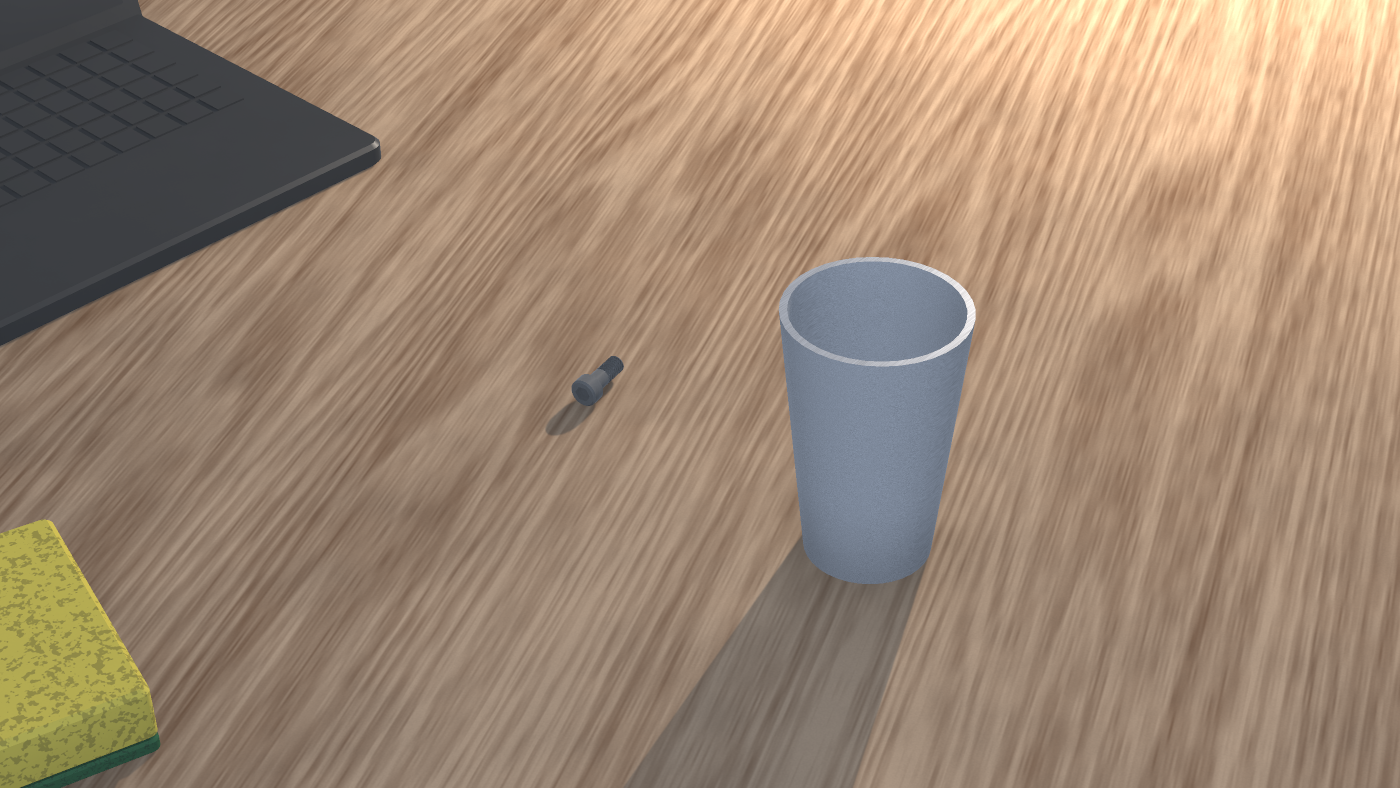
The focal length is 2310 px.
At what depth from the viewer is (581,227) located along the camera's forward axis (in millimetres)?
1087

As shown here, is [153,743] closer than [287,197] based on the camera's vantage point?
Yes

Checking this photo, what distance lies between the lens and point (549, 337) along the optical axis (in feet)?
3.323

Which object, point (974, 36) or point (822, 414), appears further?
point (974, 36)

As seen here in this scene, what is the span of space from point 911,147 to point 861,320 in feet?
0.958

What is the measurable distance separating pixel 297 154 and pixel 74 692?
0.396 m

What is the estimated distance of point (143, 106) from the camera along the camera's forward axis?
3.802 feet

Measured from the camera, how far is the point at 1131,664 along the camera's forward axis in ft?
2.754

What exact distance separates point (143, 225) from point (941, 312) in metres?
0.410

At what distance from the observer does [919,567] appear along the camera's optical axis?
88.3cm

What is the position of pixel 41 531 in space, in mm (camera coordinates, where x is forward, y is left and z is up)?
(861, 245, -51)

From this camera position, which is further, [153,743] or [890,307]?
[890,307]

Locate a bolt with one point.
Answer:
[596,381]

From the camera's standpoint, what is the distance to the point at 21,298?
3.346 feet

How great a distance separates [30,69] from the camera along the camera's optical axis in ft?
3.917

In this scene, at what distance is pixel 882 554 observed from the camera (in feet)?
2.843

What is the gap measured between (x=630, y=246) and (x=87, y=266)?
0.246 meters

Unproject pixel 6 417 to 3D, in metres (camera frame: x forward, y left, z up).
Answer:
(0.968, 0.290, -0.010)
